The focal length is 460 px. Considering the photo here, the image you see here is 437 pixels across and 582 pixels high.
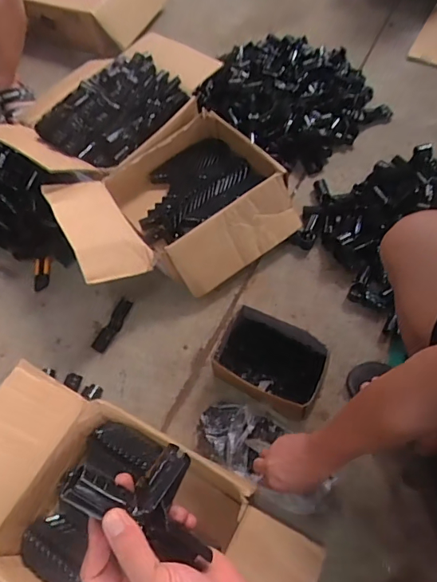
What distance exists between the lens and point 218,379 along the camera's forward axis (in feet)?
2.979

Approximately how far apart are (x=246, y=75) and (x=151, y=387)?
911mm

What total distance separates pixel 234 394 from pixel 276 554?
0.304 metres

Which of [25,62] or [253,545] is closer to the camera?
[253,545]

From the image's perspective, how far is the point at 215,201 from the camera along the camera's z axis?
104.8 cm

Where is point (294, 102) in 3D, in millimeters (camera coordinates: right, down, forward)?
(208, -515, 1251)

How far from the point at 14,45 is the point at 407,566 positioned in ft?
4.743

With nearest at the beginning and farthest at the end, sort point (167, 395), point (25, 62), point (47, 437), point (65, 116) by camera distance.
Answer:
1. point (47, 437)
2. point (167, 395)
3. point (65, 116)
4. point (25, 62)

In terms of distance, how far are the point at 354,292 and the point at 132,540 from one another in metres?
0.759

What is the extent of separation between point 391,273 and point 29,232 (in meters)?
0.793

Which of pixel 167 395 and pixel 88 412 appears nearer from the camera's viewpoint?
pixel 88 412

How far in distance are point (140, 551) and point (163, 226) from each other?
29.88 inches

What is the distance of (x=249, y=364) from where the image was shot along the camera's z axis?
3.018 ft

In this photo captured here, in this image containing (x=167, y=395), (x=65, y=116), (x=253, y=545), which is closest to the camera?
(x=253, y=545)

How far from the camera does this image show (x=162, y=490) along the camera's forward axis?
1.228ft

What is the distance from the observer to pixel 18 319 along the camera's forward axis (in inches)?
38.89

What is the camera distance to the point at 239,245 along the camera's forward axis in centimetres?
98.7

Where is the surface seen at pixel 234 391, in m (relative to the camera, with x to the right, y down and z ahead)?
(0.031, 0.197, 0.900)

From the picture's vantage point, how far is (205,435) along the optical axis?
84.8 centimetres

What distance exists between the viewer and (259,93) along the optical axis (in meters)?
1.246

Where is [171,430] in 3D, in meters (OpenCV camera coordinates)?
(-0.090, 0.264, 0.868)

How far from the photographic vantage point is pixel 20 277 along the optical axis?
105.0 cm

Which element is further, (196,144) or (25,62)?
(25,62)
